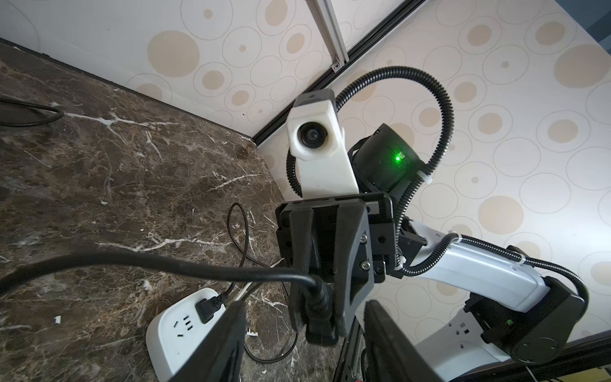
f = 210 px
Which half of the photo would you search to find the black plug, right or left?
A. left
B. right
A
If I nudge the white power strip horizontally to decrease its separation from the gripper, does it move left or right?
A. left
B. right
B
